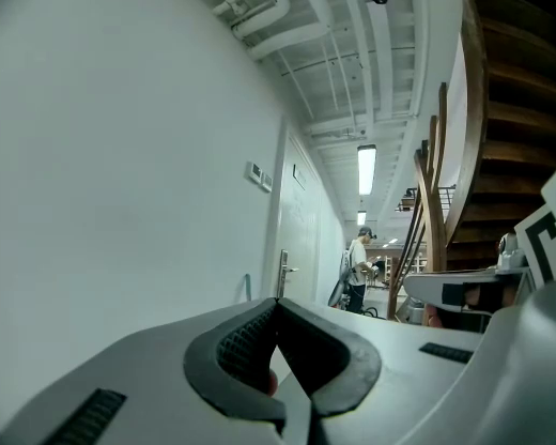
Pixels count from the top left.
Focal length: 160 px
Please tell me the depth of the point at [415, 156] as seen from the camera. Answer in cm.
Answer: about 156.1 centimeters
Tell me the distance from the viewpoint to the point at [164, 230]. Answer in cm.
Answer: about 40.1 centimeters
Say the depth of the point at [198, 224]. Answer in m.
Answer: about 0.510 meters
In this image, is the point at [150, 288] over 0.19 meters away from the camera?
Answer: yes
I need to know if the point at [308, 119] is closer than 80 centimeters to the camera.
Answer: no
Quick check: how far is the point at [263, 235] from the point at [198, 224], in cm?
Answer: about 41.3 centimeters
